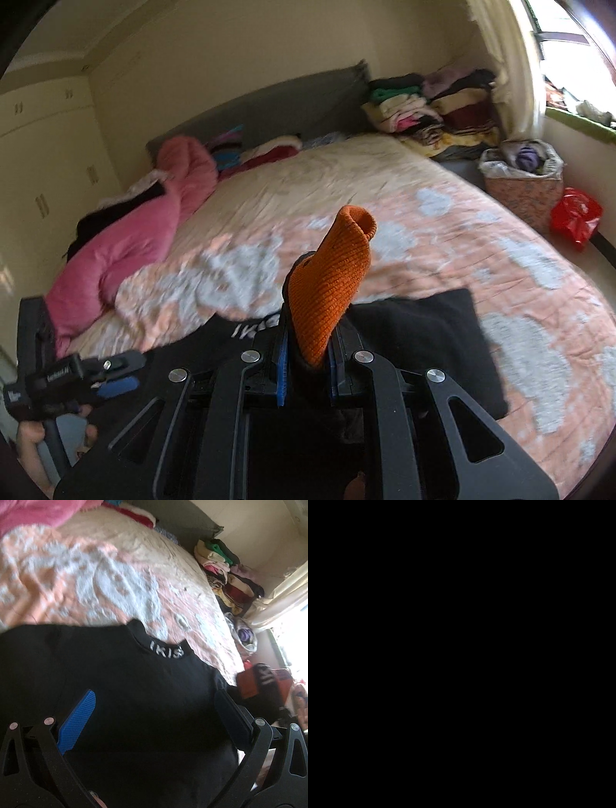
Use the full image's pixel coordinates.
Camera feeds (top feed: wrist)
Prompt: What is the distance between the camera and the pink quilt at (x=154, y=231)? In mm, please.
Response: Somewhere near 651 mm.

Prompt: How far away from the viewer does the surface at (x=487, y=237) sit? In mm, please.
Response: Somewhere near 330 mm.

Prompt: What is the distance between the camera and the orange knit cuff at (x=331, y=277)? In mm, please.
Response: Close to 87 mm.

